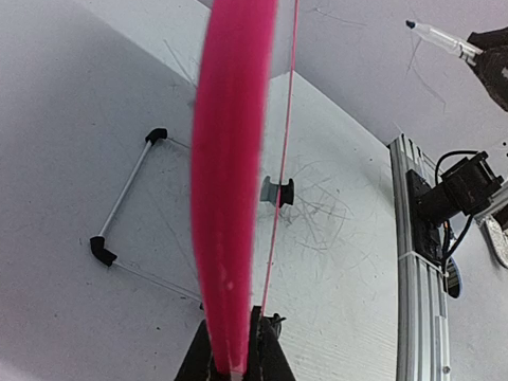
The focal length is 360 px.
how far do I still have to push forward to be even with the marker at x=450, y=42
Roughly 10.8 centimeters.

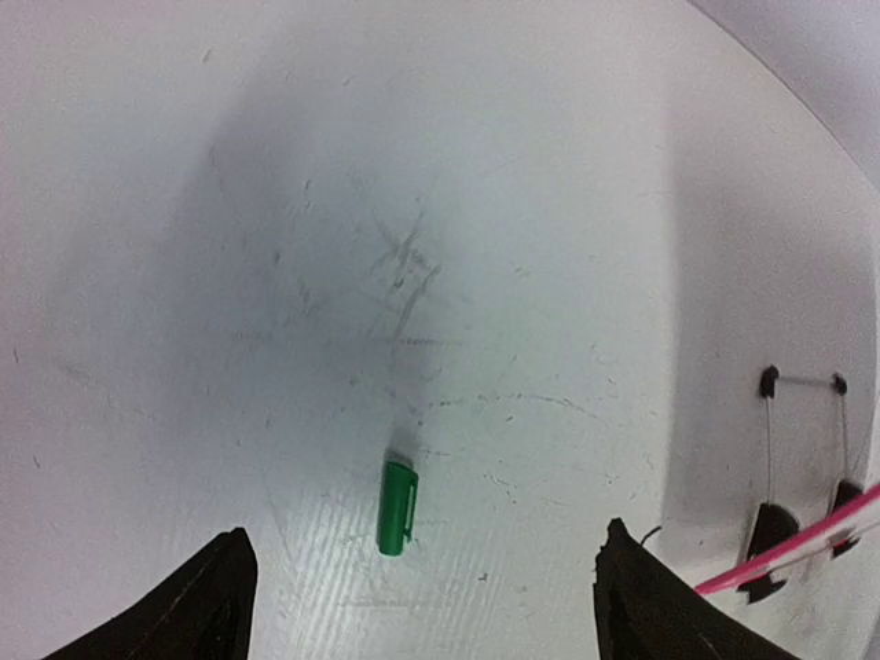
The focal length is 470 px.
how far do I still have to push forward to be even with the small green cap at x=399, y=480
Roughly 8.5 centimeters.

